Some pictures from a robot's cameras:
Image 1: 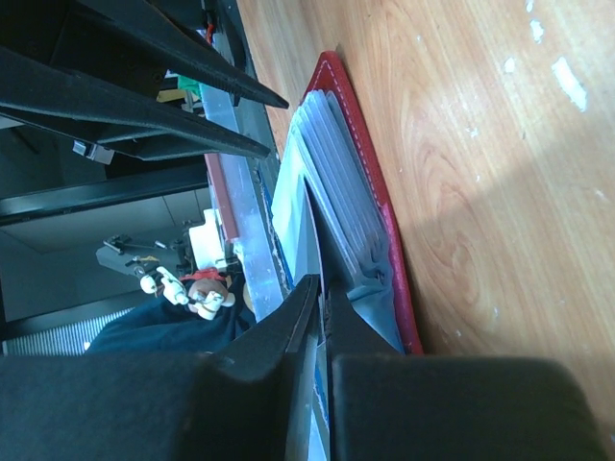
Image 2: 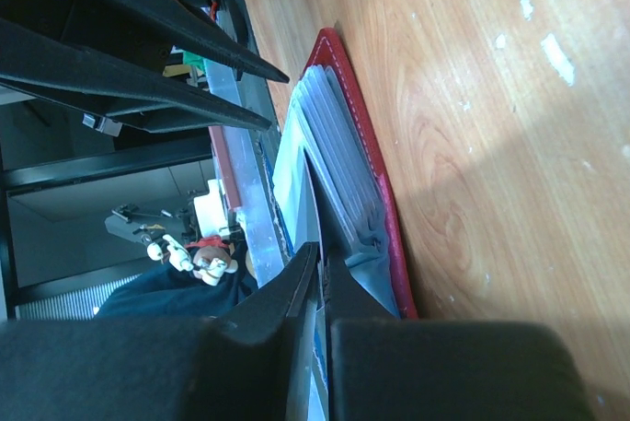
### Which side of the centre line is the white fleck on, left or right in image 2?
right

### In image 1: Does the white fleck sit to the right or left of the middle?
right

